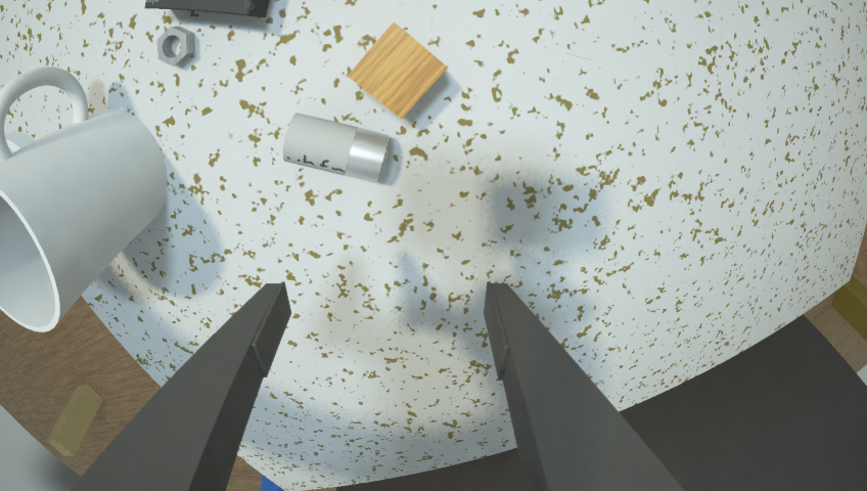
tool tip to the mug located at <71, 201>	15.0 centimetres
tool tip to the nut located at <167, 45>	18.5 centimetres
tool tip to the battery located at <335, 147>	9.5 centimetres
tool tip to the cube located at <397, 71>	10.1 centimetres
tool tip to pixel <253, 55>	15.2 centimetres
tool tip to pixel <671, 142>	21.2 centimetres
